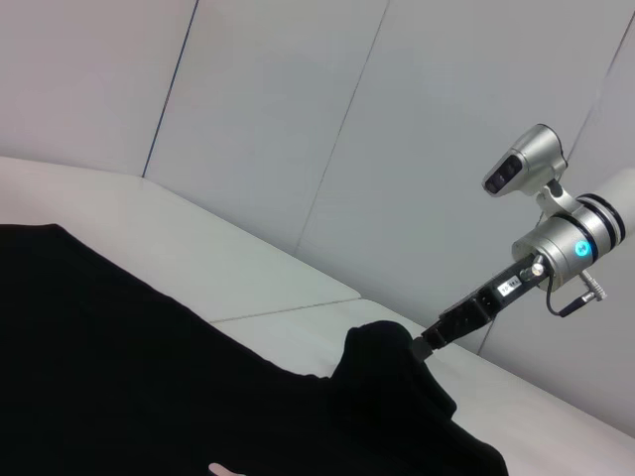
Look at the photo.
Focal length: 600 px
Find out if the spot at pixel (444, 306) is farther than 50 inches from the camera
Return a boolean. False
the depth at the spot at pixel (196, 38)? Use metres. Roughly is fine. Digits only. 1.17
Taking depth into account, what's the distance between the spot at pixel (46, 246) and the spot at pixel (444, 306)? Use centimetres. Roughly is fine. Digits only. 61
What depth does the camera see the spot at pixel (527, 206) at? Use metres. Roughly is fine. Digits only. 0.92
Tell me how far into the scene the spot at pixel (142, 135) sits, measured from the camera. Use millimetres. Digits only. 1192
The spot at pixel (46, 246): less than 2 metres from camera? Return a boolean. True
